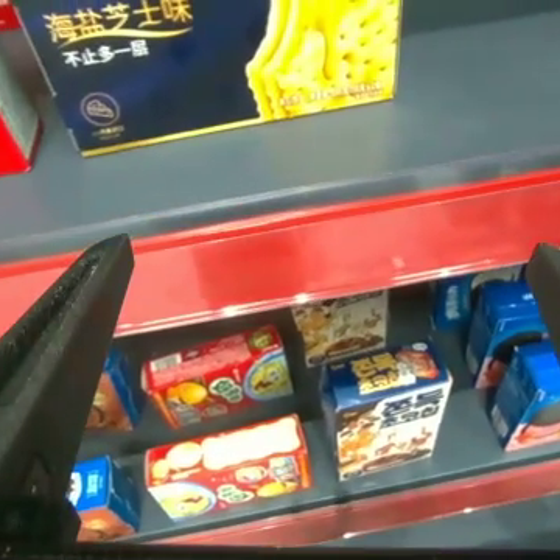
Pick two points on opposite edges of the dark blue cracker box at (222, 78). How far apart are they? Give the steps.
Actual size: about 16.3 cm
Endpoints: (45, 78), (395, 78)
Size in pixels = 395 - 45 = 350 px
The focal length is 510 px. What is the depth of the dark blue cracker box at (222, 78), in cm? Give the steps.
Distance = focal length * actual size / size in pixels = 510 * 16.3 / 350 = 23.8 cm
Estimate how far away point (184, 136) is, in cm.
25.4
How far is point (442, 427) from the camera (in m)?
0.552
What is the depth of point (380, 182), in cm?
22.5
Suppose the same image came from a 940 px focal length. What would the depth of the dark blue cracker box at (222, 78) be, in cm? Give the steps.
Distance = focal length * actual size / size in pixels = 940 * 16.3 / 350 = 43.8 cm
